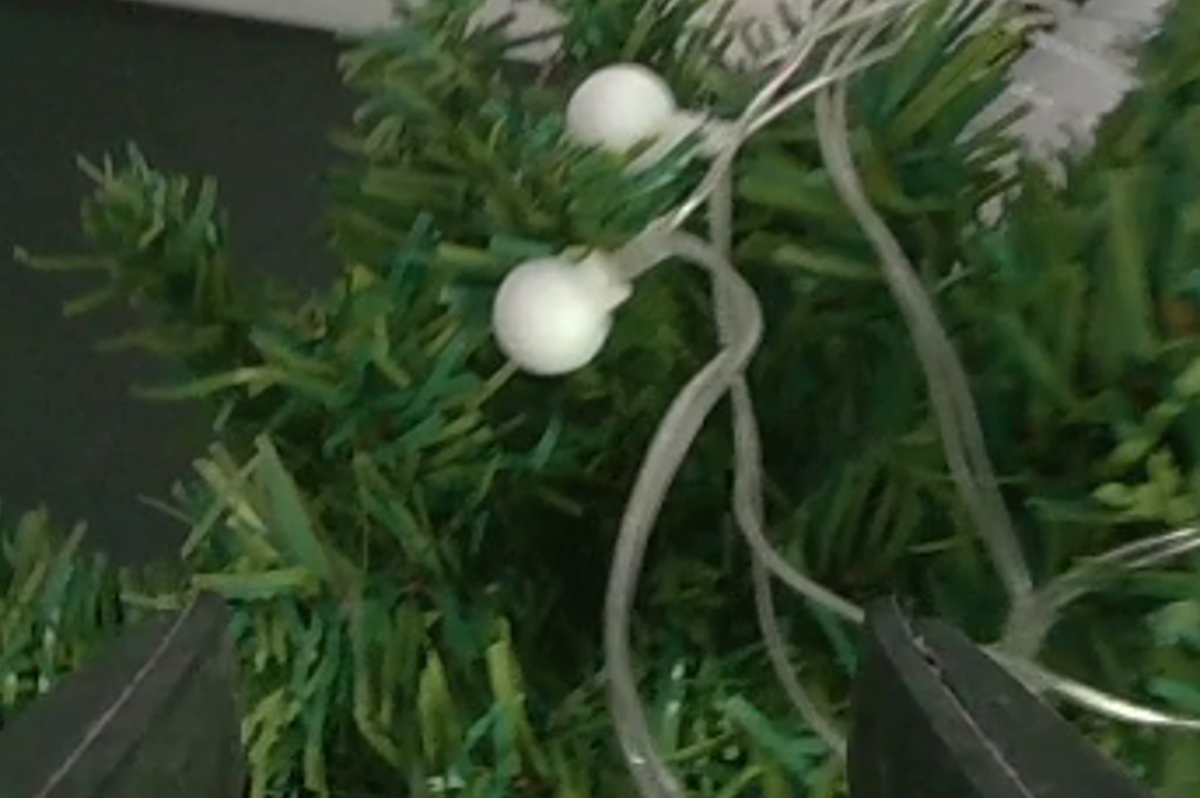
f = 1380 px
How much distance separates the camera from the round white bulb at pixel (554, 306) (cm)?
17.8
How much jaw opening does the round white bulb at pixel (554, 306) require (cm)?
1.5
